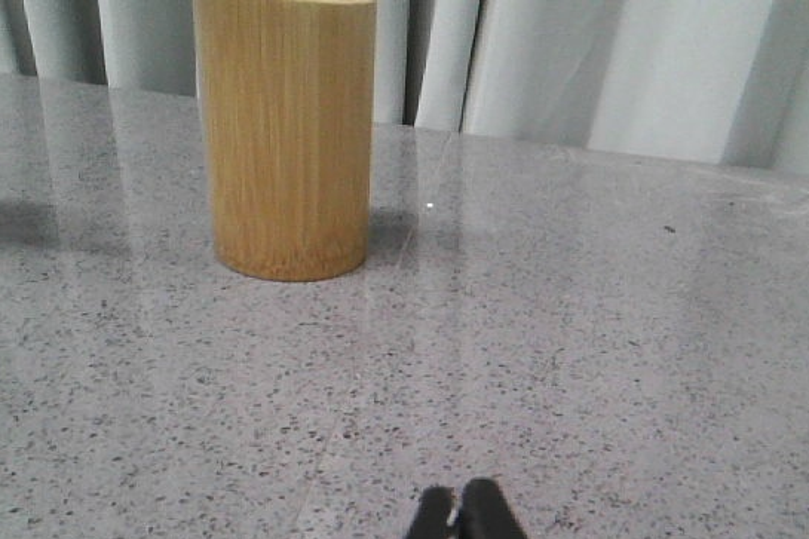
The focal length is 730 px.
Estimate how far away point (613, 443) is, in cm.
27.2
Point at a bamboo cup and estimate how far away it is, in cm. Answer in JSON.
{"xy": [287, 66], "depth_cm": 30.7}
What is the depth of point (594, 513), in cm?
23.8
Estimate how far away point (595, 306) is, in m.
0.376
